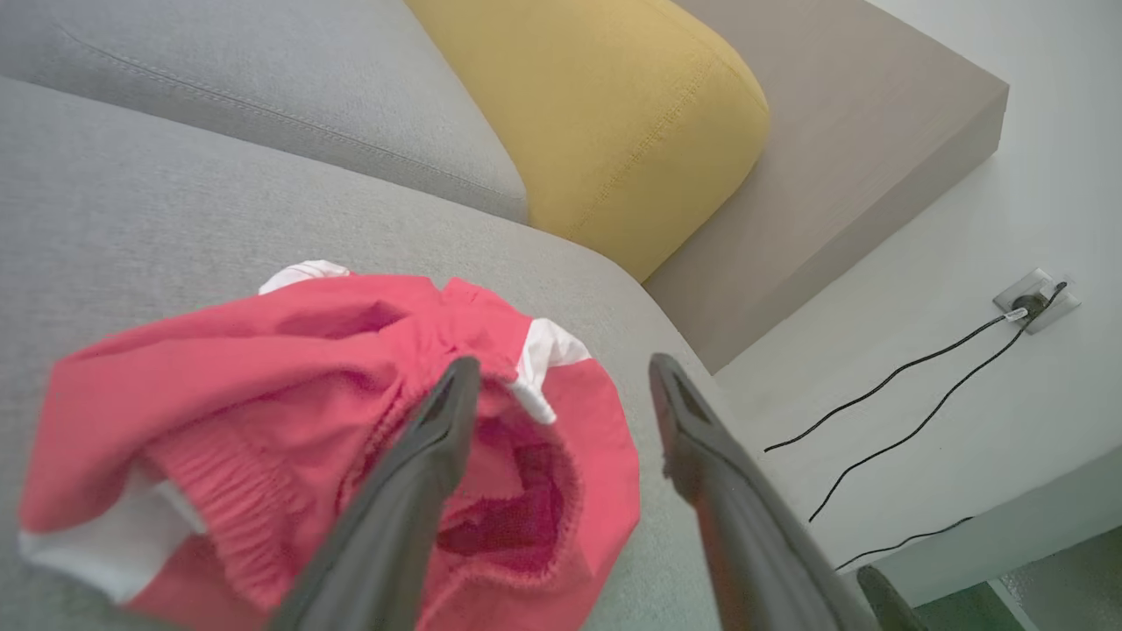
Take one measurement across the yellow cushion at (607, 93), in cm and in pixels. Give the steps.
Physical span ≈ 35.1 cm
Endpoints: (507, 149), (715, 34)
Apparent span = √((715 − 507)² + (149 − 34)²) = 238 px
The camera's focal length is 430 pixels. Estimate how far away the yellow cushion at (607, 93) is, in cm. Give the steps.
Distance from the camera = focal length × physical span / apparent span = 430 × 35.1 / 238 = 63.4 cm
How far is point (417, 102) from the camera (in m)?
0.606
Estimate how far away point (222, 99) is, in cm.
37.5
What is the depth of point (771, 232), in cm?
75.0
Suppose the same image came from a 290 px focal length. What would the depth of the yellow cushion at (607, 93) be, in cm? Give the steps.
Distance from the camera = focal length × physical span / apparent span = 290 × 35.1 / 238 = 42.8 cm
